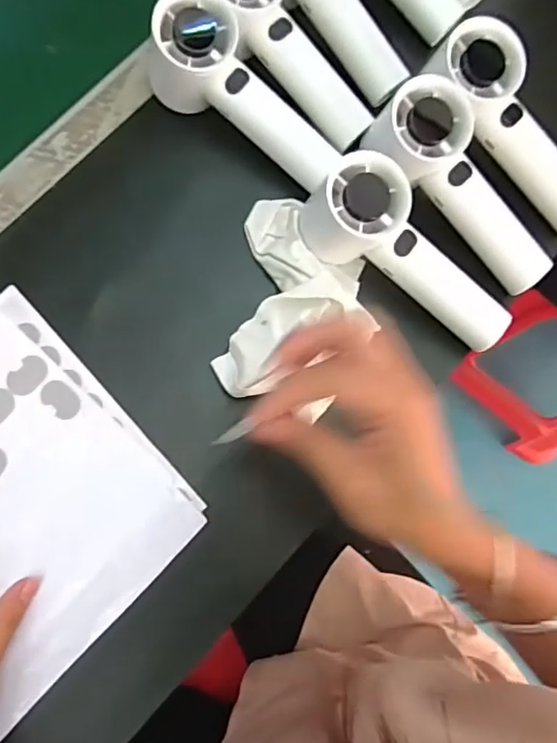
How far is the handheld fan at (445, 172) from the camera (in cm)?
38.1
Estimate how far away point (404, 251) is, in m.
0.347
